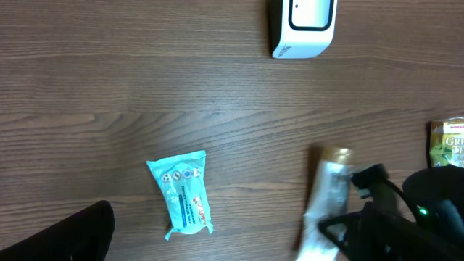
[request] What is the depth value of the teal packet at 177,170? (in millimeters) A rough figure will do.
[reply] 350 millimeters.
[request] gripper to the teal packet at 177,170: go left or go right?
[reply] Left.
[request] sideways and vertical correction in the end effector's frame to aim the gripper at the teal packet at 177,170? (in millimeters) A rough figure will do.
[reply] Left 82 millimeters and down 134 millimeters.
